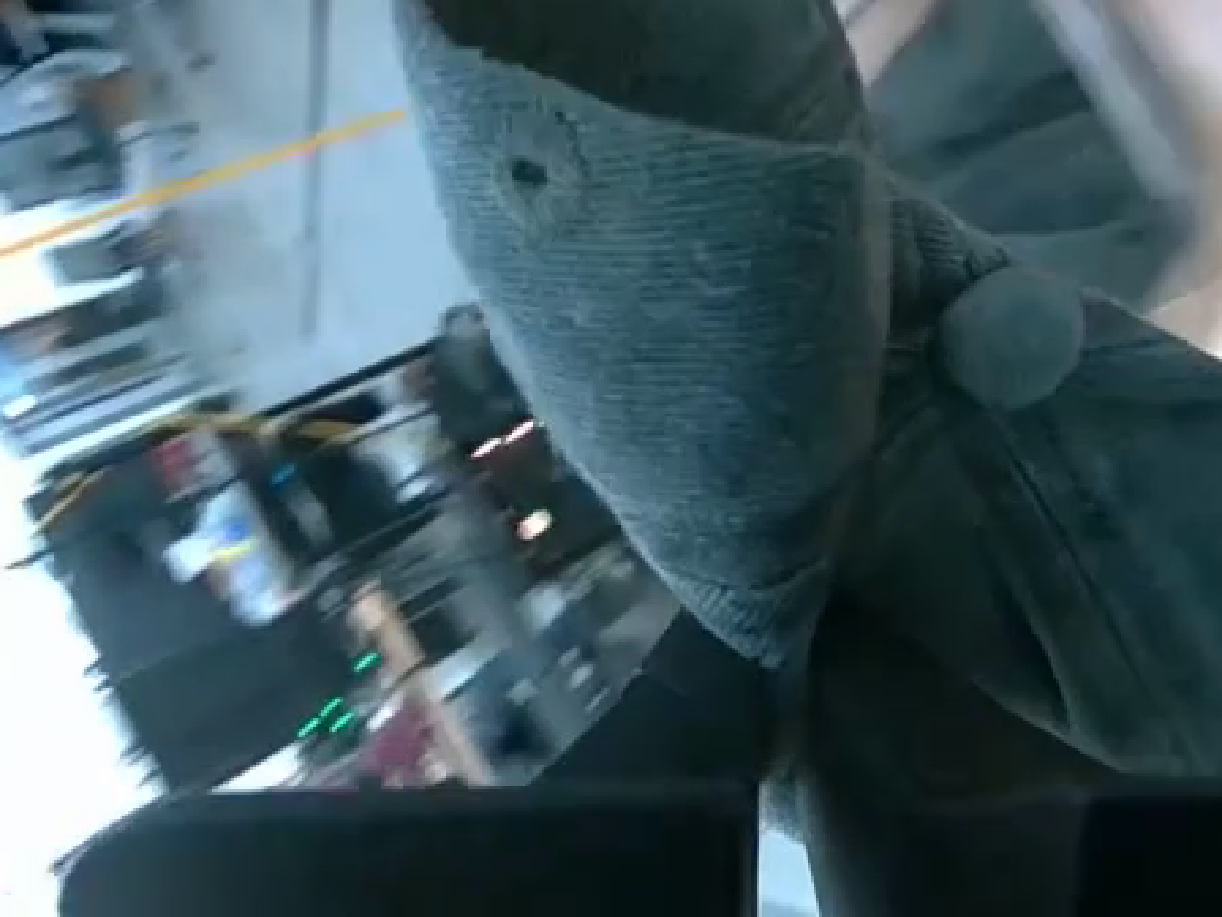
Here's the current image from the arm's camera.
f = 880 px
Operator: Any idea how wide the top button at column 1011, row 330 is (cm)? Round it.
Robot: around 2 centimeters
